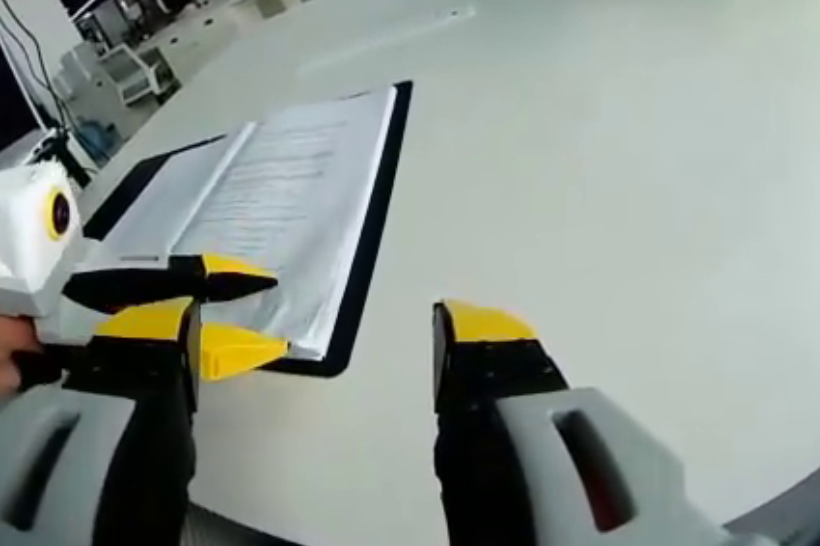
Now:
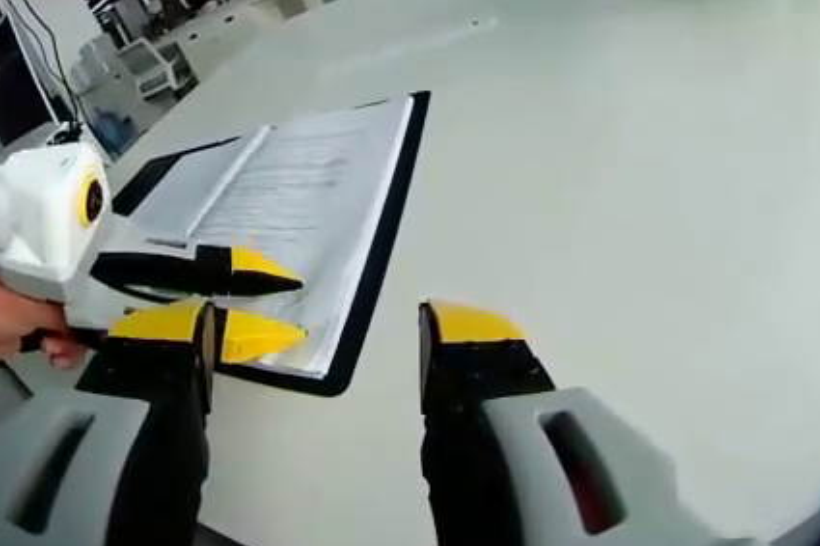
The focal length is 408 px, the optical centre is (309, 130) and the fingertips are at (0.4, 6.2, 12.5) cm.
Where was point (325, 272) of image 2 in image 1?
[315, 258]
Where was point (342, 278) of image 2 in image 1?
[335, 262]
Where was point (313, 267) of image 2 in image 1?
[302, 255]
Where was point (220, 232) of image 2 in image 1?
[210, 228]
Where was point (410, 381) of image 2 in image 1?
[422, 373]
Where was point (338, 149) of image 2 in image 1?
[324, 141]
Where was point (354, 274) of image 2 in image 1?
[346, 257]
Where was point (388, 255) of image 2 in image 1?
[379, 238]
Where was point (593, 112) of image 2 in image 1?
[572, 95]
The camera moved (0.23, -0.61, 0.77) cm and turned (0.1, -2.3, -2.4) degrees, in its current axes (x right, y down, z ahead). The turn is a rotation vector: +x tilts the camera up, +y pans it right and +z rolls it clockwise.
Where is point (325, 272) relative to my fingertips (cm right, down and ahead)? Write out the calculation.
Match in image 1: (315, 258)
Lens distortion: too large to triangulate
Depth by eye: about 25.2 cm
Right of the camera: about 1.0 cm
Down from the camera: about 9.2 cm
From the fingertips = (right, down, depth) - fingertips = (1.0, 9.2, 25.2) - (0.4, 6.2, 12.5) = (0.6, 3.0, 12.7) cm
Between the fingers? no
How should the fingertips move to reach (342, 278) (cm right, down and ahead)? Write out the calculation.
Match in image 1: (335, 262)
Lens distortion: too large to triangulate
Depth by eye: about 24.1 cm
Right of the camera: about 2.0 cm
Down from the camera: about 9.2 cm
From the fingertips = (right, down, depth) - fingertips = (2.0, 9.2, 24.1) - (0.4, 6.2, 12.5) = (1.6, 3.0, 11.6) cm
Between the fingers? no
